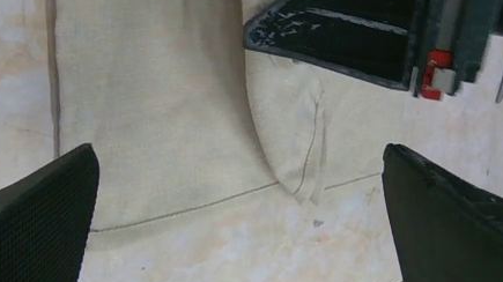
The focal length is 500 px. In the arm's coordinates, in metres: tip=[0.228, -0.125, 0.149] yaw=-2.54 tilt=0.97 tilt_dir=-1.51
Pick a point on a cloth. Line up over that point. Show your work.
Cloth: pixel (213, 121)
Spot straight below the gripper: (80, 111)
Offset right in the picture ≈ 0.083 m
Offset up in the picture ≈ -0.012 m
Picture right, in the arm's axes = (cos(yaw), sin(yaw)) = (cos(-2.54), sin(-2.54)) = (-0.824, -0.566)
Picture up, in the arm's axes = (-sin(yaw), cos(yaw)) = (0.566, -0.824)
Move = offset right · picture right + offset up · picture up = 0.083 · (-0.824, -0.566) + (-0.012) · (0.566, -0.824) = (-0.075, -0.037) m
New position = tip + move = (0.228, -0.125) + (-0.075, -0.037) = (0.153, -0.162) m
Length of the move = √((-0.075)² + (-0.037)²) = 0.084 m
Lined up to begin with (within 0.02 m)? 0.084 ≥ 0.02, so no
